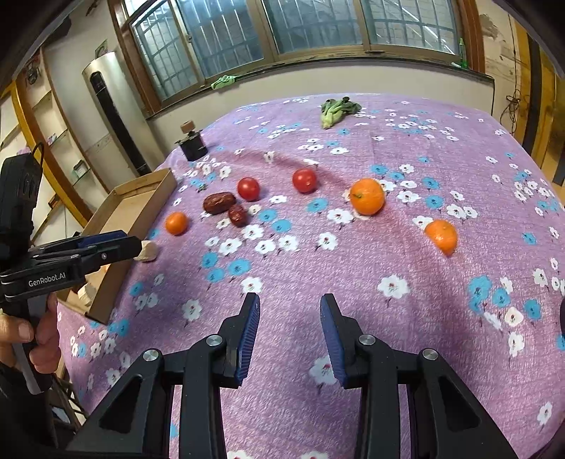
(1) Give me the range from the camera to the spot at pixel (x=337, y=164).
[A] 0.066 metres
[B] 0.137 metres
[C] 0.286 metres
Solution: [C]
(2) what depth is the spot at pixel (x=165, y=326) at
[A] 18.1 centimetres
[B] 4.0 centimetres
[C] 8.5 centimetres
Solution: [A]
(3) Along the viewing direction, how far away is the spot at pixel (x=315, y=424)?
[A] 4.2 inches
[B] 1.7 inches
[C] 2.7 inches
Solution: [A]
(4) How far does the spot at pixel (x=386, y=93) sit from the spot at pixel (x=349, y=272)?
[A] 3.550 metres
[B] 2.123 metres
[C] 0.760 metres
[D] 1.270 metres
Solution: [D]
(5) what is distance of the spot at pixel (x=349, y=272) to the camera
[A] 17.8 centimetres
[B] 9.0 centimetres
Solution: [A]
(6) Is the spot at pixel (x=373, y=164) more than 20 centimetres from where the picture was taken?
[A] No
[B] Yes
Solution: [B]
